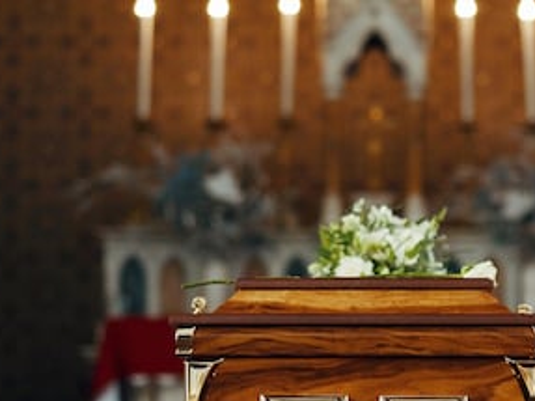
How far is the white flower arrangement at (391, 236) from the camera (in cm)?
401.6
